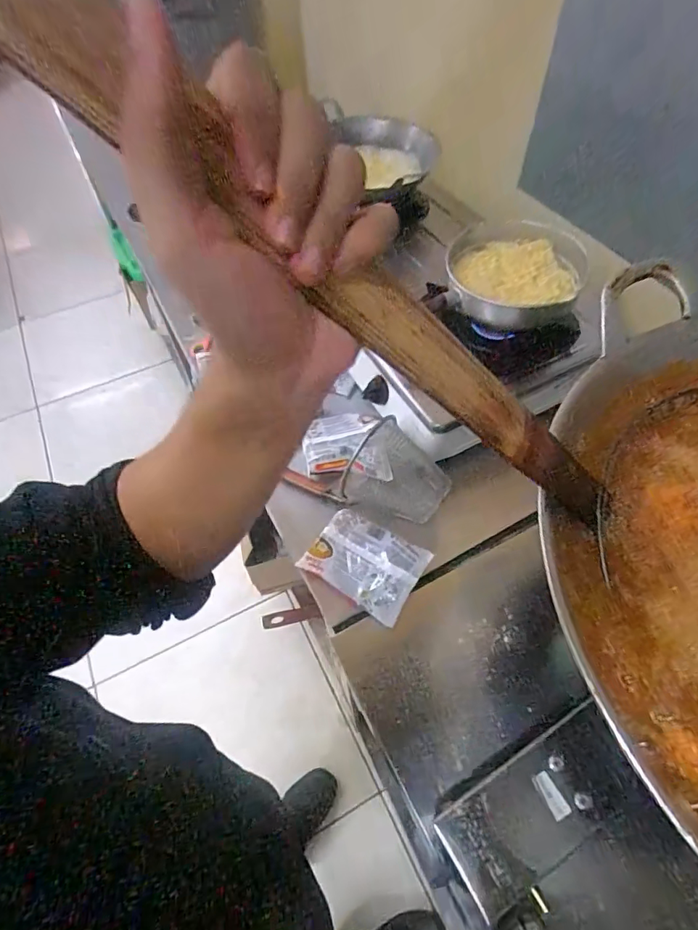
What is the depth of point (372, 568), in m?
0.637
